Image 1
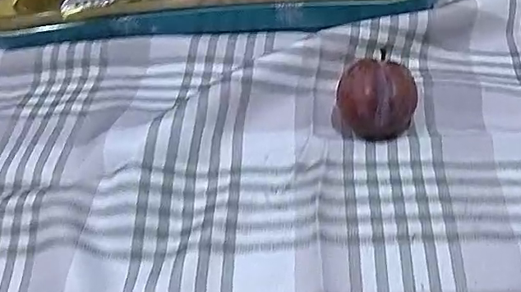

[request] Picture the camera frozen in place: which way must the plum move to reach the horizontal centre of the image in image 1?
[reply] left
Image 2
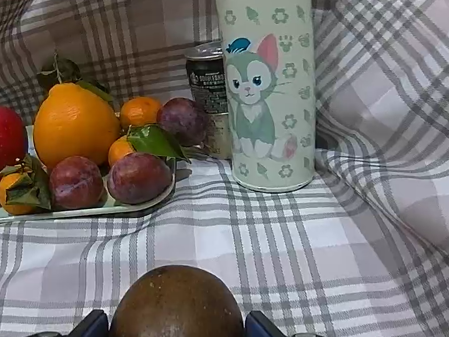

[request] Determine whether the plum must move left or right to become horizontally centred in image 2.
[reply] right
